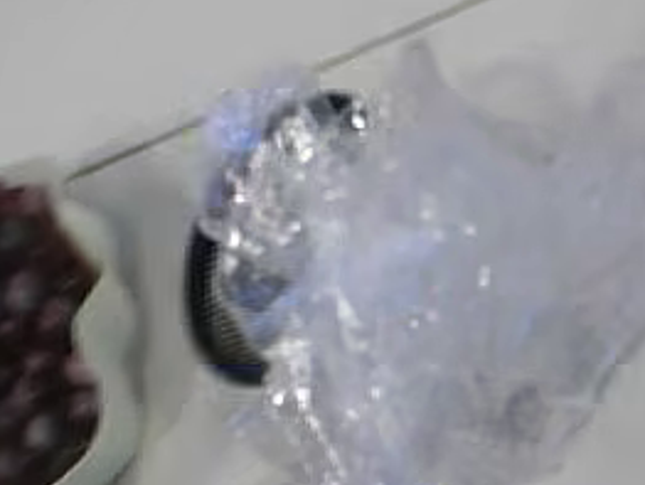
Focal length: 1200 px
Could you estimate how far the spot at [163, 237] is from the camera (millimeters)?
About 566 millimeters.
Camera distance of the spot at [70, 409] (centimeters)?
52 centimeters.
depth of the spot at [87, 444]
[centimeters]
It's 52 centimeters away.
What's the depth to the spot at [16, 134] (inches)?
Its depth is about 28 inches.
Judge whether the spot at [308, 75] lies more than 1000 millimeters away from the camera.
no
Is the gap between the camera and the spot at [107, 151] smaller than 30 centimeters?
no
